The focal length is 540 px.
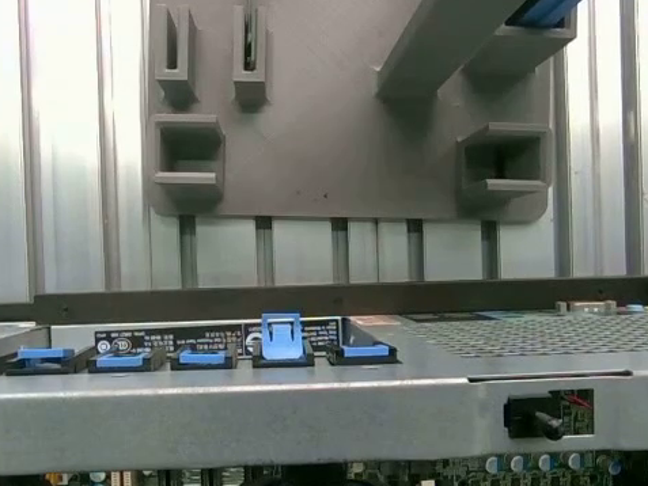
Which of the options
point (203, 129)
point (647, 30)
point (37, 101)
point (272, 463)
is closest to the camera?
point (272, 463)

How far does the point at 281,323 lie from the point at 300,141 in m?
0.15

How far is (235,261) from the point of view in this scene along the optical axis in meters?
0.28

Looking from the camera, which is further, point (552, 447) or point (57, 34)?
point (57, 34)

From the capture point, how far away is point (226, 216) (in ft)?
0.91

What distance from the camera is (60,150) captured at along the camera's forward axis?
0.881 feet

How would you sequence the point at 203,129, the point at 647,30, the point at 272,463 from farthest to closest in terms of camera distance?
the point at 647,30
the point at 203,129
the point at 272,463

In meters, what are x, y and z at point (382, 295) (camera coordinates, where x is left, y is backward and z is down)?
(-0.029, -0.267, 0.026)

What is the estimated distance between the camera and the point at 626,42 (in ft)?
1.01

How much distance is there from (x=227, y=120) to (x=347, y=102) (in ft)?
0.20

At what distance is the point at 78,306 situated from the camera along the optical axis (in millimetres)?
253

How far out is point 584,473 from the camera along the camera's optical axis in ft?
0.88

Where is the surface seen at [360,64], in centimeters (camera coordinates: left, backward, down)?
(-1.8, -28.5, -9.2)

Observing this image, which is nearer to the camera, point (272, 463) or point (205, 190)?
point (272, 463)

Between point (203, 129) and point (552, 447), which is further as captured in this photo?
point (203, 129)

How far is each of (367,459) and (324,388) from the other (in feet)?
0.06

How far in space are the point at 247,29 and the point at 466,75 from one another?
0.378ft

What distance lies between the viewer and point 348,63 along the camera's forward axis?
28.4 centimetres

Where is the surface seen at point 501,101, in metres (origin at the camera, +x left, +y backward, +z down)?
(-0.092, -0.291, -0.074)

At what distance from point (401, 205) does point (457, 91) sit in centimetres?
6.6

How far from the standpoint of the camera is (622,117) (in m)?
0.30

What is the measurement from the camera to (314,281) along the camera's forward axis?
0.28 m
